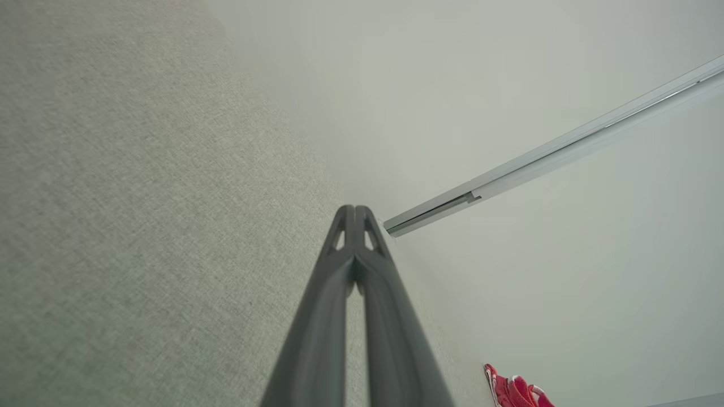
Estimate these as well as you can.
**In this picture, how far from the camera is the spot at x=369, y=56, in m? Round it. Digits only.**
0.59

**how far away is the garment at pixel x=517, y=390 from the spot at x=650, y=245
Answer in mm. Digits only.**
485

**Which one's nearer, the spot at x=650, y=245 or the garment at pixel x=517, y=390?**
garment at pixel x=517, y=390

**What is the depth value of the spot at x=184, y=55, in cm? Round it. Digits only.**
25

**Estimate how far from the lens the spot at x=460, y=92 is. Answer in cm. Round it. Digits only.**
59

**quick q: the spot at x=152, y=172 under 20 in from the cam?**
Yes

